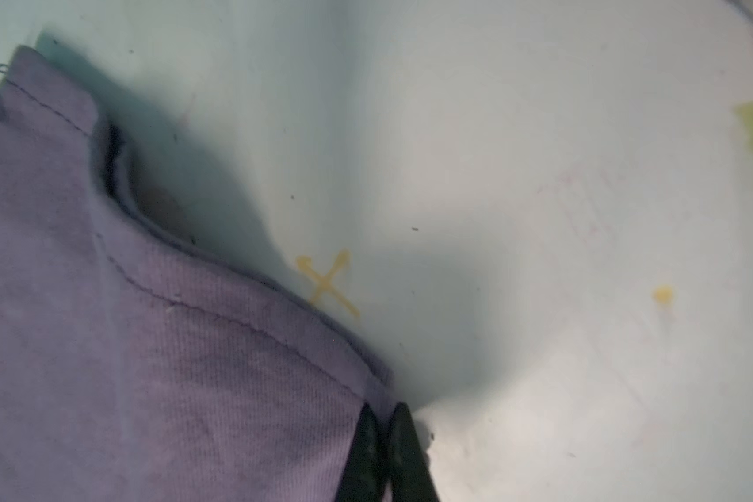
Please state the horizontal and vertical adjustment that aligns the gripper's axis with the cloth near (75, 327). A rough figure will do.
left 0.12 m, up 0.01 m

